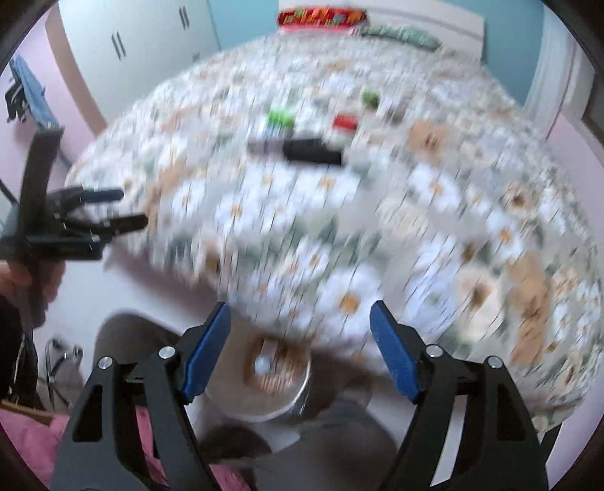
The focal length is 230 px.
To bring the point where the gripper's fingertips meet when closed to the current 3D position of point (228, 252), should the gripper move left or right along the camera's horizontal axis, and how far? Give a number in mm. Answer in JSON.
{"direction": "left", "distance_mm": 88}

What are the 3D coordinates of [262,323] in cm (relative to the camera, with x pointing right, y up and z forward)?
(-5.0, -10.4, 30.4)

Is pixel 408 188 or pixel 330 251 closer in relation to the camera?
pixel 330 251

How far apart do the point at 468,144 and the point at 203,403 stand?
1016 mm

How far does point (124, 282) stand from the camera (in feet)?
2.83

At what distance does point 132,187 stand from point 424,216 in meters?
0.50

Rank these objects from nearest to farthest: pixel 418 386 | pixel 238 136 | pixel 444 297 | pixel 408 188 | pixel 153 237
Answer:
pixel 418 386 → pixel 444 297 → pixel 408 188 → pixel 153 237 → pixel 238 136

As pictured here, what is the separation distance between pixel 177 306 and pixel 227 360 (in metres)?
0.38

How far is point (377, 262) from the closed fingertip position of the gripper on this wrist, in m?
0.13

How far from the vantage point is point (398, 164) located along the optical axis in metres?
0.30

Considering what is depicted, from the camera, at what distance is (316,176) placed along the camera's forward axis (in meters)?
0.30

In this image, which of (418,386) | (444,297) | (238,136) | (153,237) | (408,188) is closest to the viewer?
(418,386)

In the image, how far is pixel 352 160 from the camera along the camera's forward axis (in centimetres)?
31.6

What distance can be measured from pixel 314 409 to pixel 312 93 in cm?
87.6

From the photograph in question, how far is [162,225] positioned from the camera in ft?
1.04

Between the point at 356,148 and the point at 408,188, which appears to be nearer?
the point at 408,188

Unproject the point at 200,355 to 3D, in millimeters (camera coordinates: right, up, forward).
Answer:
(-40, -44, 80)

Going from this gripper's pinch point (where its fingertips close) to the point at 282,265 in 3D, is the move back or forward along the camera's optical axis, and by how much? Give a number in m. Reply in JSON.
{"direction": "forward", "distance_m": 0.129}

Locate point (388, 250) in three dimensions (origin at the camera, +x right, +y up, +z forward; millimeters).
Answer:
(95, -3, 236)

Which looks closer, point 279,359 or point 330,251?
point 330,251

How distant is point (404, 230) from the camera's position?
243mm

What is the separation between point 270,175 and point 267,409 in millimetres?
473

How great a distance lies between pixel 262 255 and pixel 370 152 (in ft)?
0.73

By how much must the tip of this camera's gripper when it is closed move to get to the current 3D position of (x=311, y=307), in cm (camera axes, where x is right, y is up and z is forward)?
(1.2, -2.8, 11.7)

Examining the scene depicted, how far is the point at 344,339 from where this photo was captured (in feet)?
0.78

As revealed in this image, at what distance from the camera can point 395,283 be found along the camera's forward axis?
0.22 m

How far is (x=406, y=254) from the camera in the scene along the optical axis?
0.23 m
